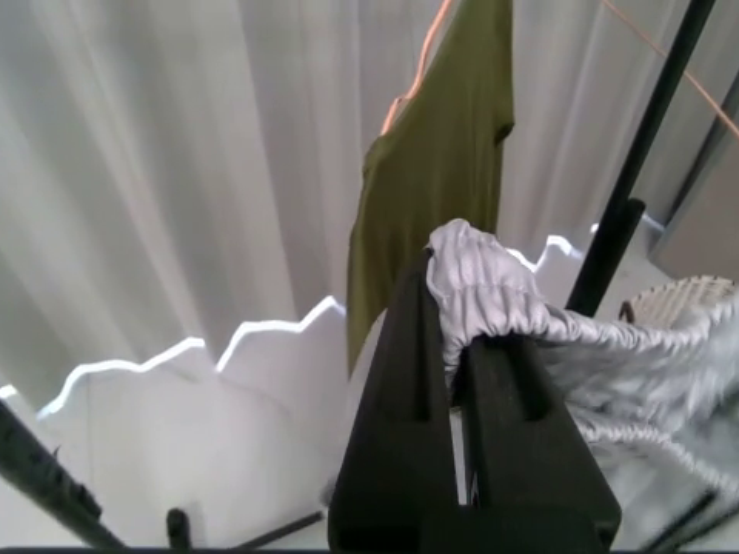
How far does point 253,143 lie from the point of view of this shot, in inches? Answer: The camera is separated from point 253,143 by 40.6 in.
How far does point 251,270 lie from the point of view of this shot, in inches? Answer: The camera is separated from point 251,270 by 49.6 in.
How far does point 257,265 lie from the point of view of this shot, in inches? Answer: The camera is separated from point 257,265 by 49.4 in.
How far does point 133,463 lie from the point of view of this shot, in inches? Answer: The camera is separated from point 133,463 by 44.4 in.
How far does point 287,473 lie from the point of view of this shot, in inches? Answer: The camera is separated from point 287,473 by 43.7 in.
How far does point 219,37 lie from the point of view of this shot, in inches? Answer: The camera is separated from point 219,37 by 34.7 in.
